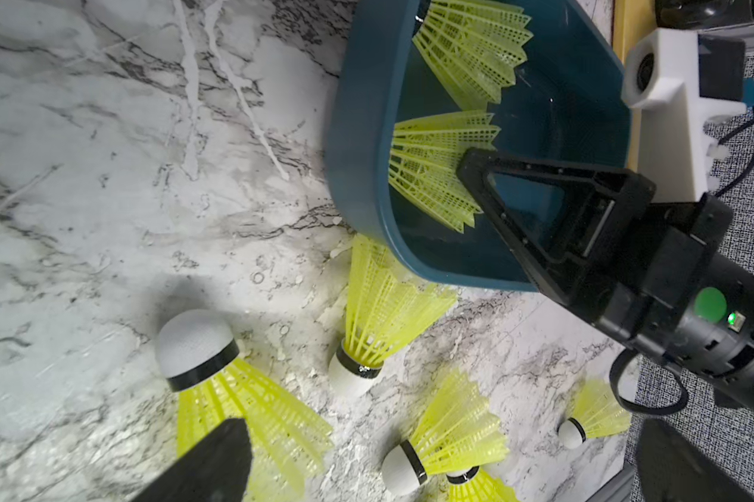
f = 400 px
Query: How far off are the gripper fingertips from the teal storage box at (561, 113)?
Result: The teal storage box at (561, 113) is 30 centimetres away.
Query: Still short of the shuttlecock at (223, 389) after the jaws advance 2 centimetres straight ahead? (yes/no)
Result: Yes
Query: What is the lateral distance, with direction, from the gripper tips to the shuttlecock at (223, 389)?
Result: My estimate is 8 centimetres to the left.
